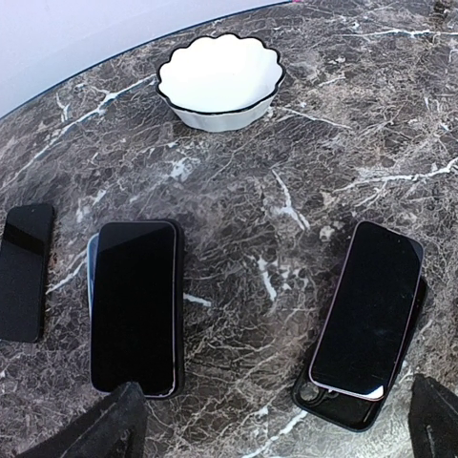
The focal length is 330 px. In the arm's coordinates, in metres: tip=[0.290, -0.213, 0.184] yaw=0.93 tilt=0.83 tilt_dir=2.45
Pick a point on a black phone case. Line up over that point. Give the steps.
Black phone case: pixel (355, 410)
Spot straight below the gripper: (264, 379)
Error right in the picture: about 0.074 m
Error up in the picture: about -0.031 m
Picture right, in the arm's axes = (cos(yaw), sin(yaw)) = (cos(0.93), sin(0.93)) = (0.598, 0.802)
Picture up, in the arm's axes = (-sin(yaw), cos(yaw)) = (-0.802, 0.598)
Move = error right * picture right + error up * picture up = 0.074 * (0.598, 0.802) + (-0.031) * (-0.802, 0.598) = (0.069, 0.041) m
Target = tip + move = (0.290, -0.213) + (0.069, 0.041) = (0.359, -0.172) m
Length of the move = sqrt(0.069^2 + 0.041^2) = 0.080 m
Lined up to begin with (within 0.02 m)? 0.080 >= 0.02, so no
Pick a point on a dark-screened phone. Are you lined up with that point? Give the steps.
Dark-screened phone: pixel (372, 304)
Spot straight below the gripper: (264, 379)
Error right in the picture: about 0.088 m
Error up in the picture: about 0.057 m
Picture right, in the arm's axes = (cos(yaw), sin(yaw)) = (cos(0.93), sin(0.93)) = (0.598, 0.802)
Picture up, in the arm's axes = (-sin(yaw), cos(yaw)) = (-0.802, 0.598)
Move = error right * picture right + error up * picture up = 0.088 * (0.598, 0.802) + 0.057 * (-0.802, 0.598) = (0.007, 0.105) m
Target = tip + move = (0.290, -0.213) + (0.007, 0.105) = (0.297, -0.108) m
Length of the move = sqrt(0.007^2 + 0.105^2) = 0.105 m
Lined up (within 0.02 m)? 0.105 >= 0.02, so no
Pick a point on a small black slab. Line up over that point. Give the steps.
Small black slab: pixel (23, 270)
Spot straight below the gripper: (264, 379)
Error right in the picture: about -0.248 m
Error up in the picture: about 0.083 m
Picture right, in the arm's axes = (cos(yaw), sin(yaw)) = (cos(0.93), sin(0.93)) = (0.598, 0.802)
Picture up, in the arm's axes = (-sin(yaw), cos(yaw)) = (-0.802, 0.598)
Move = error right * picture right + error up * picture up = -0.248 * (0.598, 0.802) + 0.083 * (-0.802, 0.598) = (-0.215, -0.149) m
Target = tip + move = (0.290, -0.213) + (-0.215, -0.149) = (0.075, -0.362) m
Length of the move = sqrt((-0.215)^2 + (-0.149)^2) = 0.262 m
Lined up to begin with (within 0.02 m)? 0.262 >= 0.02, so no
